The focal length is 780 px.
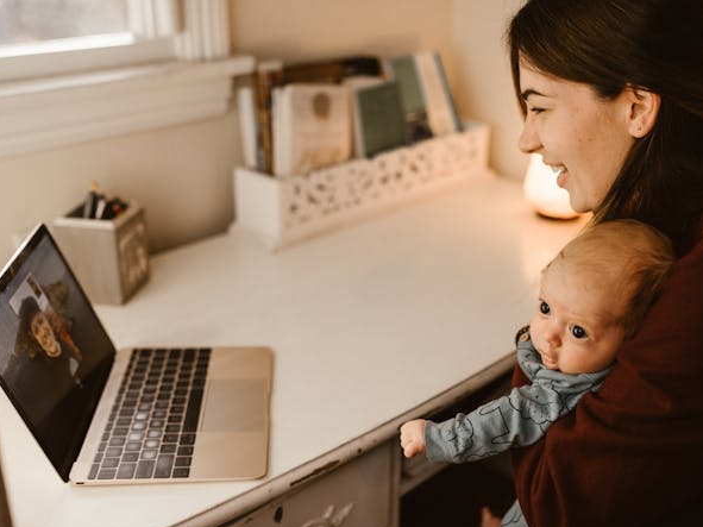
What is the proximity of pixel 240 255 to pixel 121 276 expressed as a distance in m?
0.29

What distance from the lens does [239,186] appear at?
1631 millimetres

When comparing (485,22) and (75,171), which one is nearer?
(75,171)

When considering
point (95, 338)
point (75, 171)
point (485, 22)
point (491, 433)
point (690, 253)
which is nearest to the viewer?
point (690, 253)

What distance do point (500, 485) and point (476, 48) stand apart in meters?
1.11

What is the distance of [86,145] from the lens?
1.43m

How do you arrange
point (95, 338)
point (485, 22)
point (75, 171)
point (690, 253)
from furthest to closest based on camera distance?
point (485, 22) > point (75, 171) > point (95, 338) > point (690, 253)

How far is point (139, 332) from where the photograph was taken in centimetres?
129

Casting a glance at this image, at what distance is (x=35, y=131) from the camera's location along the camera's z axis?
4.41 feet

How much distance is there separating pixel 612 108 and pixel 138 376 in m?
0.76

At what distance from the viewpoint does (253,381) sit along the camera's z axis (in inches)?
45.7

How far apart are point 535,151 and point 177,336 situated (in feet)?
2.09

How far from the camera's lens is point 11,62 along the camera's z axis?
132 centimetres

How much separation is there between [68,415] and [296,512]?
0.33m

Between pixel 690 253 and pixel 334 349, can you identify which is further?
pixel 334 349

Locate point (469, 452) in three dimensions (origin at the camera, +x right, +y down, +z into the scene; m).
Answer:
(0.15, 0.24, 1.00)

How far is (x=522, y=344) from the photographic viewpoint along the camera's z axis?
3.50 ft

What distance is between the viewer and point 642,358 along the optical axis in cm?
81

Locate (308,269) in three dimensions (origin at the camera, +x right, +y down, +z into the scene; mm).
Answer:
(-82, 11, 1507)

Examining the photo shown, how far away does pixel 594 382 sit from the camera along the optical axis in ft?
3.18

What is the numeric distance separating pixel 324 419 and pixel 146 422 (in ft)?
0.79

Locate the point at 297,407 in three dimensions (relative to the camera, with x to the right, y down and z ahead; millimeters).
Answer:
(-76, 204, 1116)

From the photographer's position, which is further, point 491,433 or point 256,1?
point 256,1
